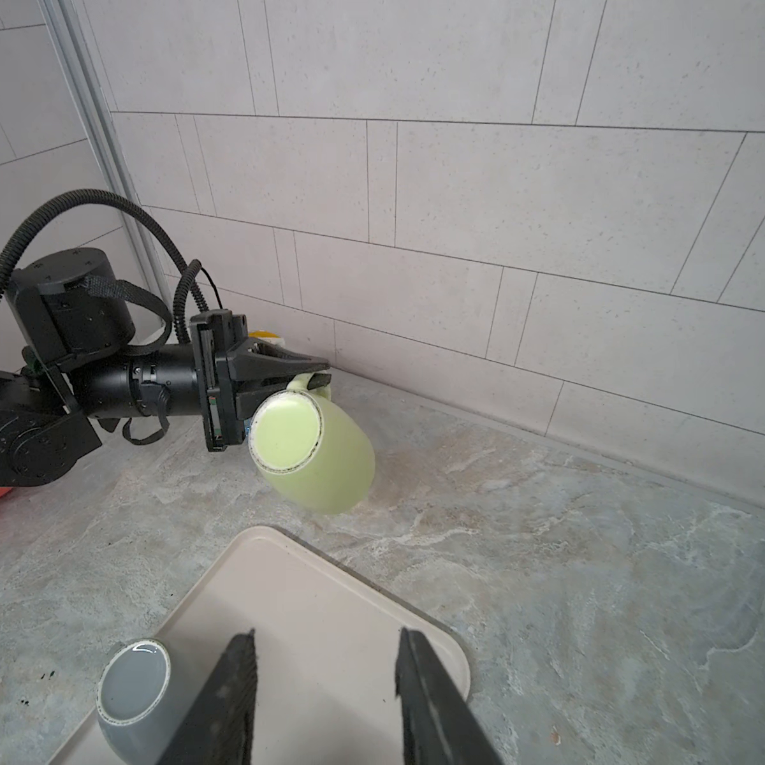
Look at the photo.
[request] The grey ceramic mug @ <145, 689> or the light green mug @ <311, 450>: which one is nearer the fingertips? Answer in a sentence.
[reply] Measured against the grey ceramic mug @ <145, 689> and the light green mug @ <311, 450>, the gripper tips sit closer to the light green mug.
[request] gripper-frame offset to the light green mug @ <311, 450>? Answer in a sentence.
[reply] You'd move 0.007 m to the left, 0.066 m down and 0.189 m forward.
